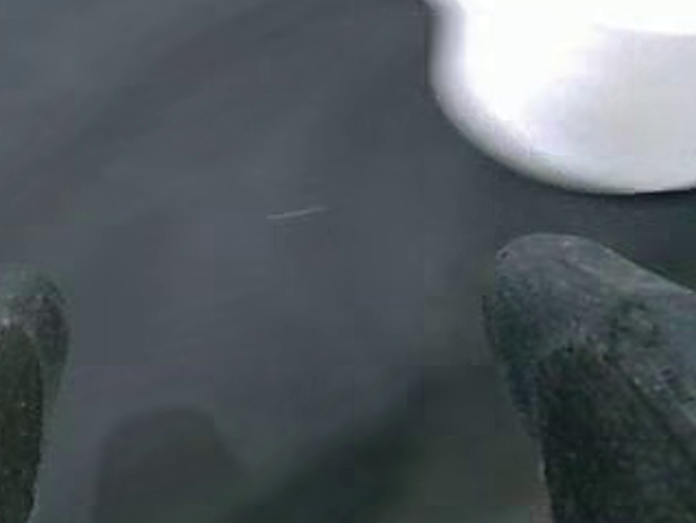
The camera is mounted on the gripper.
How far apart are the spot at pixel (688, 353) and the spot at pixel (128, 147) in real space, point to point? Measure in inches. A rough figure will do.
=> About 6 inches.
How far apart are the spot at pixel (58, 335) and the spot at pixel (226, 289) in real space, point to point? Measure in inches. A rough figure will do.
=> About 3 inches.
How far apart are the spot at pixel (112, 101) and the spot at pixel (655, 228) in real space, point to point? Measure in inches. A rough figure will do.
=> About 5 inches.
Work out which of the spot at pixel (688, 353) and the spot at pixel (58, 335) is closer to the camera.
=> The spot at pixel (688, 353).
